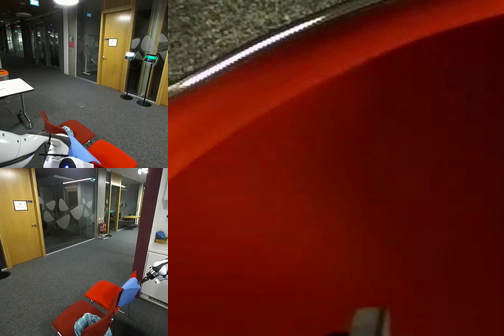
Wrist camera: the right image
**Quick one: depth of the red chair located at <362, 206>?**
301 millimetres

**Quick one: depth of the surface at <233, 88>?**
457 millimetres

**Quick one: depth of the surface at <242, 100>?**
454 millimetres

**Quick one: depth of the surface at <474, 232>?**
267 millimetres

